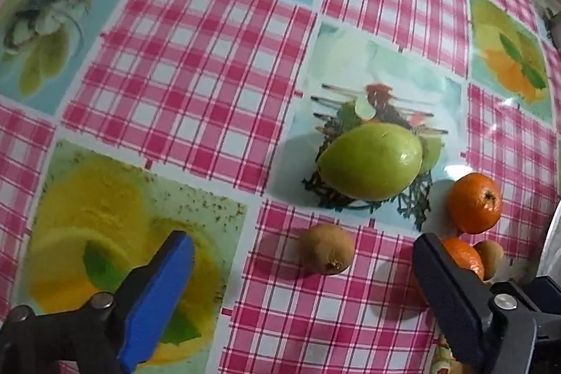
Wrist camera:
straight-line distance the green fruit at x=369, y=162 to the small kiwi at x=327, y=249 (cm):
4.5
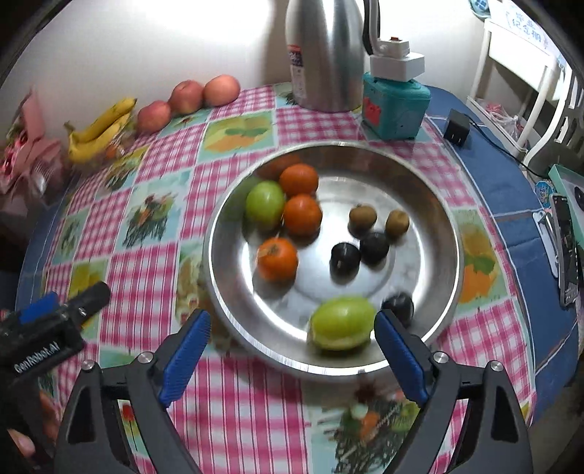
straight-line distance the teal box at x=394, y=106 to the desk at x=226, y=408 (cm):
37.3
